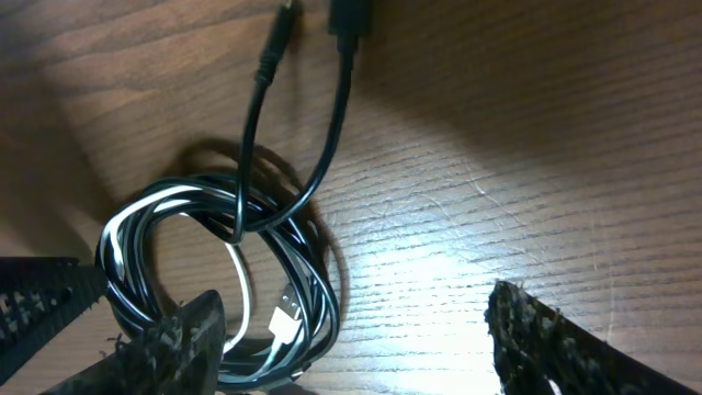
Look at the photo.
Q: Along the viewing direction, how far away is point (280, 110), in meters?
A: 0.154
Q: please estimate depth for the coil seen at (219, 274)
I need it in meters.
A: 0.186
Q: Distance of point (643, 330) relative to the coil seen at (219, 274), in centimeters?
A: 18.8
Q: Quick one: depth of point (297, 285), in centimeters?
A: 16.3
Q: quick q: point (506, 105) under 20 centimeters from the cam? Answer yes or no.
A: Yes
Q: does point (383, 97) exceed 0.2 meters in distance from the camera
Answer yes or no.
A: No
